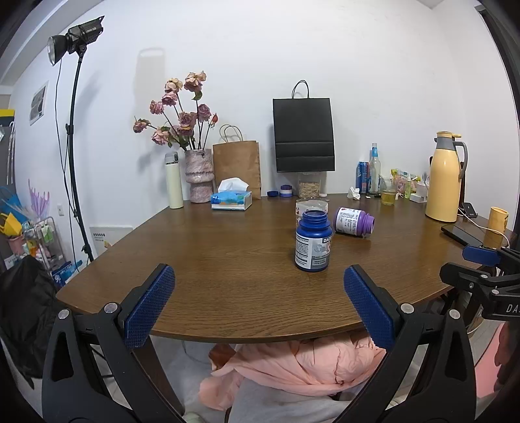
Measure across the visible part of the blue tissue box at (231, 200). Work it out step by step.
Physical size ≈ 15.3 cm
Endpoints: (210, 199), (251, 201)
Size in pixels = √((251 − 210)² + (201 − 199)²) = 41 px
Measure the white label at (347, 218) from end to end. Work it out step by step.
Physical size ≈ 6.0 cm
Endpoints: (345, 233), (350, 208)
Size in pixels = √((350 − 345)² + (233 − 208)²) = 25 px
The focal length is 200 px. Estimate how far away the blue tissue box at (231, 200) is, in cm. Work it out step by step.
Depth = focal length × physical size ÷ size in pixels = 200 × 15.3 ÷ 41 = 74.6 cm
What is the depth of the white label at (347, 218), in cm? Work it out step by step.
Depth = focal length × physical size ÷ size in pixels = 200 × 6.0 ÷ 25 = 48.0 cm
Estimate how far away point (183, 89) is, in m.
0.821
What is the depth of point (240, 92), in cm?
83.5
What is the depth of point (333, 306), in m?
0.239
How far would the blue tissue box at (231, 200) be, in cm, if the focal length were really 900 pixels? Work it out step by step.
Depth = focal length × physical size ÷ size in pixels = 900 × 15.3 ÷ 41 = 335.9 cm
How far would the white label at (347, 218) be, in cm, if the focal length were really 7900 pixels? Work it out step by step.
Depth = focal length × physical size ÷ size in pixels = 7900 × 6.0 ÷ 25 = 1896.0 cm
